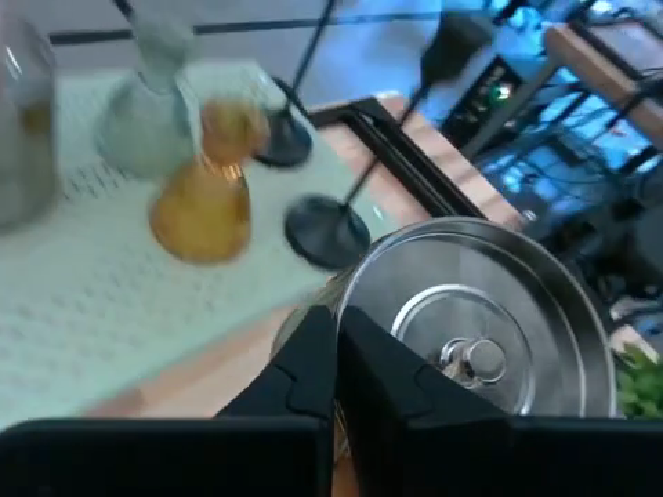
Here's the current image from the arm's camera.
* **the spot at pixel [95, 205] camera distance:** 11.0 in
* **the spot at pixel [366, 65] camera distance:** 114.9 in
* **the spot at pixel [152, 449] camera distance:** 1.3 in
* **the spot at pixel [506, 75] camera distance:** 94.5 in
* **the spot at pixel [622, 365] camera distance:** 20.4 in
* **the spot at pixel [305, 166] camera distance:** 15.7 in
